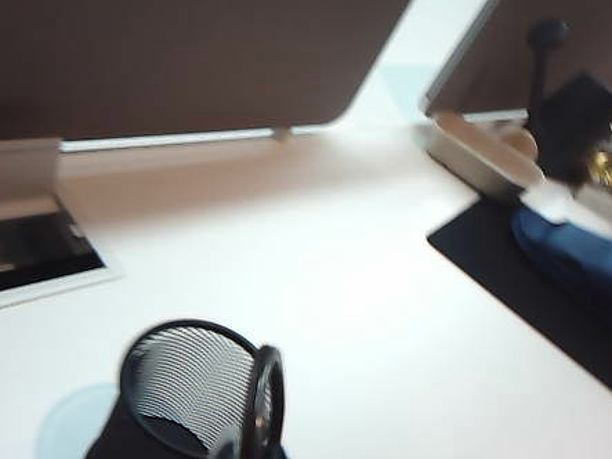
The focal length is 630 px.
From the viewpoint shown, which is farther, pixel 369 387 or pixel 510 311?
pixel 510 311

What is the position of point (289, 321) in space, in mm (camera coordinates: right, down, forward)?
(-15, 81, 553)

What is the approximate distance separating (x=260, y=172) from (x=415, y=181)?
25.7cm

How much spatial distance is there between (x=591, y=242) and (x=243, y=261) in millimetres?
482

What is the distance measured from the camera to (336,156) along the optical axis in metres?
0.83

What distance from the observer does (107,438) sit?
357 millimetres

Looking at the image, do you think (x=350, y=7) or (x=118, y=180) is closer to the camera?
(x=118, y=180)

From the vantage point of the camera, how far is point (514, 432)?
1.868 feet

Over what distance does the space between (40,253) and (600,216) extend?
0.93 m

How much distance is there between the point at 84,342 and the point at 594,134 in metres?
0.97

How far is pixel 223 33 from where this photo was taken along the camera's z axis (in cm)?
58.3

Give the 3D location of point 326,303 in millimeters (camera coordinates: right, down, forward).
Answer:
(20, 70, 593)

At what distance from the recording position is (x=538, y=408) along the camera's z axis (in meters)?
0.61

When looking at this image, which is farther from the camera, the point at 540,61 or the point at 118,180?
the point at 540,61

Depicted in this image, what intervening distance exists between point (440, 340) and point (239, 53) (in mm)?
347

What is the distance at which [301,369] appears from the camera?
1.689ft

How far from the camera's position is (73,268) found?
0.49 meters

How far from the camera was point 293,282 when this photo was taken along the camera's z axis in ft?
1.95

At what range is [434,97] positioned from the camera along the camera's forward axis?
0.99m

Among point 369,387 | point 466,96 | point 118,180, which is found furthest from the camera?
point 466,96

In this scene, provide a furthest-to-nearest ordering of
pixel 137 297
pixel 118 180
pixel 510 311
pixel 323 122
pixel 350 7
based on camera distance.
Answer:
1. pixel 323 122
2. pixel 510 311
3. pixel 350 7
4. pixel 118 180
5. pixel 137 297

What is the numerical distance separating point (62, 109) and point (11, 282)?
0.526ft

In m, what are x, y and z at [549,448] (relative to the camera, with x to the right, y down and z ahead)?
(0.220, 0.198, 0.572)
